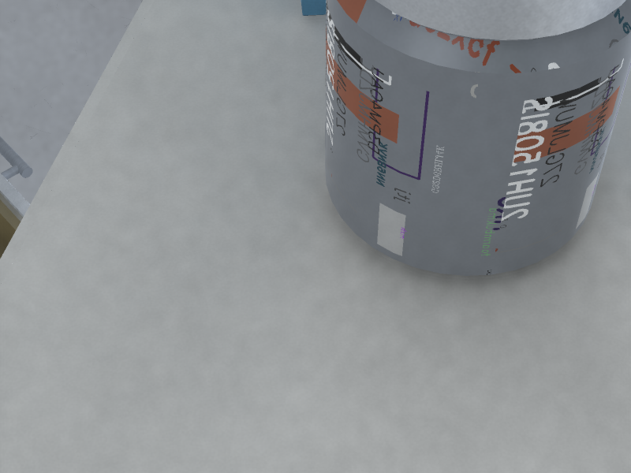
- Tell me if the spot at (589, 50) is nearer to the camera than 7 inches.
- no
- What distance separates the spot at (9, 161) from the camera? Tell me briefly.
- 39.2 inches or so.
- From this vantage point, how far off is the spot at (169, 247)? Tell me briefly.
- I'd say 12.6 inches.
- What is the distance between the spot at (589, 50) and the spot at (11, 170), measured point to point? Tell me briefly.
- My estimate is 31.7 inches.
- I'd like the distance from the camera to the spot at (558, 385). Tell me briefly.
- It's 11.4 inches away.
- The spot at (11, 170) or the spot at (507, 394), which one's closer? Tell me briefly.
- The spot at (507, 394) is closer.
